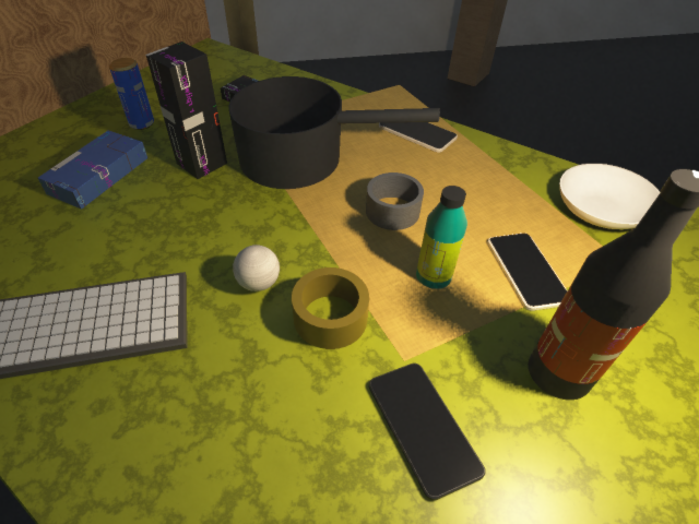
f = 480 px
Prompt: How far from the box at 188,107 is point 93,121, in centimeters? A rough figure will do.
Response: 37cm

Prompt: Measure how far the ball at 256,268 and point 543,308 are from each other. (Unit: centimeters) A rough figure will do.
Response: 40cm

Prompt: I want to know how far the box at 188,107 is from the camera. (Unit: centimeters) A rough figure will do.
Response: 78cm

Prompt: Distance between point 62,230 and point 82,485 please
(Unit: centimeters) A rough figure will do.
Response: 44cm

Prompt: Quick one: depth of the ball at 256,268, in centimeters? A rough figure will do.
Response: 65cm

Prompt: From where this photo was taken, how far away is point 543,308, in centimeters? A rough figure will do.
Response: 69cm

Prompt: Point 538,321 or point 459,118: which one is nearer the camera?
Response: point 538,321

